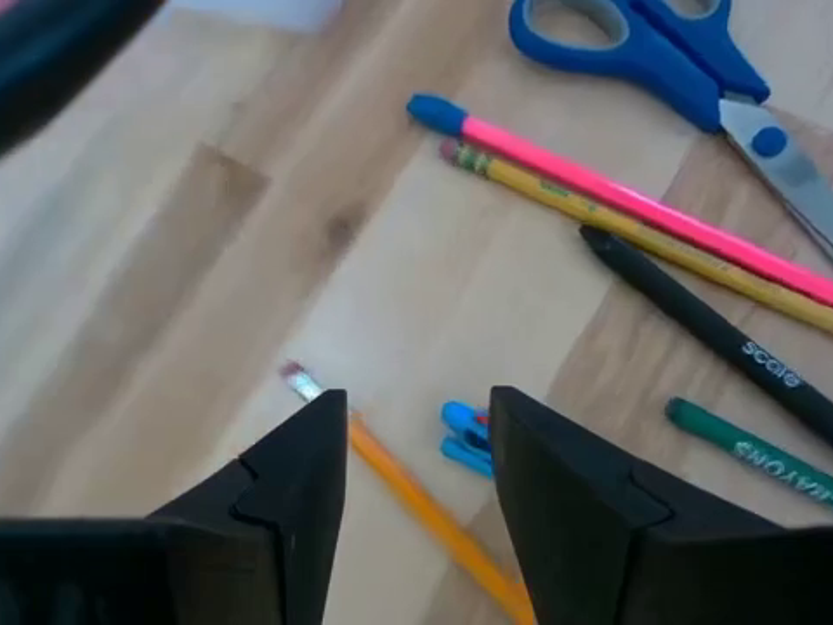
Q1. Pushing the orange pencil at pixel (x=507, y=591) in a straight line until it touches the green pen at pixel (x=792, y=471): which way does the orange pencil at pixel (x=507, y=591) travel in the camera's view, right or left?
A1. right

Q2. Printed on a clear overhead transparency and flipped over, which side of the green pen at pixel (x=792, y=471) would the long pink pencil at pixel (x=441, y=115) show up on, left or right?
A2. right

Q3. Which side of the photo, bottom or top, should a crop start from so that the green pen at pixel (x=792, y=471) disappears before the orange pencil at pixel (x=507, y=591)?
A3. top

